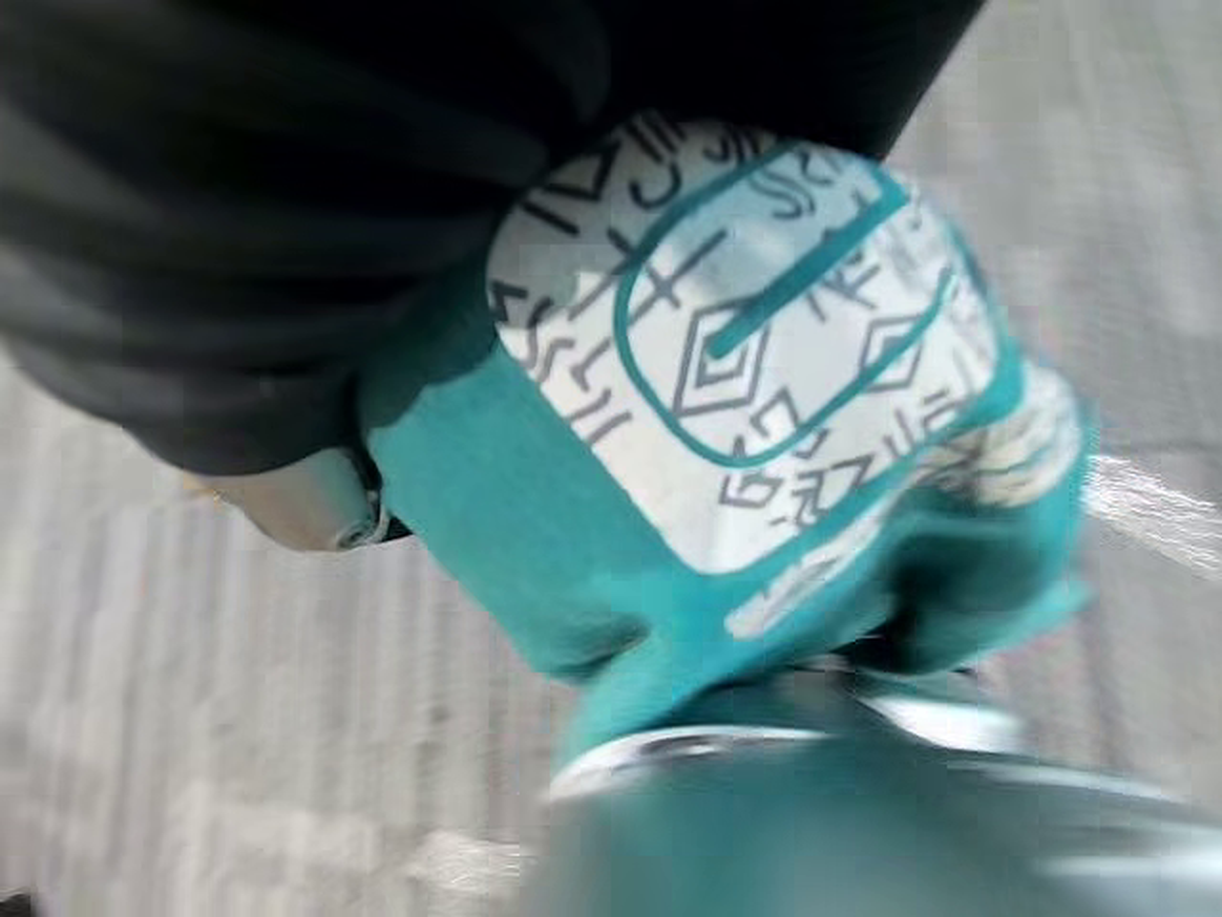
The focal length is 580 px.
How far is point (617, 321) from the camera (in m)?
0.065
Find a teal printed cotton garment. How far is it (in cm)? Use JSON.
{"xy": [722, 428], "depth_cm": 6.6}
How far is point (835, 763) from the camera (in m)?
0.094
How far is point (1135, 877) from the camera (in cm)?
7.4
